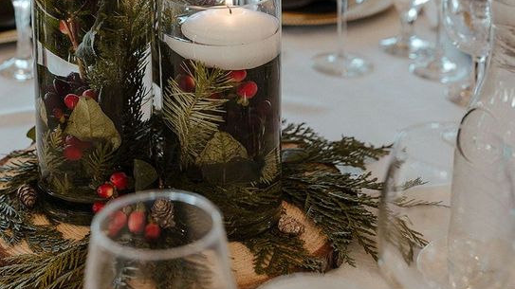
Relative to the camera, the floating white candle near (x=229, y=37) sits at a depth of 45.4 in.
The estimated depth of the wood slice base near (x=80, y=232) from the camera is 47.0 in.
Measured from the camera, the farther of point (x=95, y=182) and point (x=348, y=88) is point (x=348, y=88).
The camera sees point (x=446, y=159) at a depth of 42.0 in.
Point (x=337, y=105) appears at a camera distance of 57.6 in.
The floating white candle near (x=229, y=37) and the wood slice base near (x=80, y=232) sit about 7.9 in from each other.
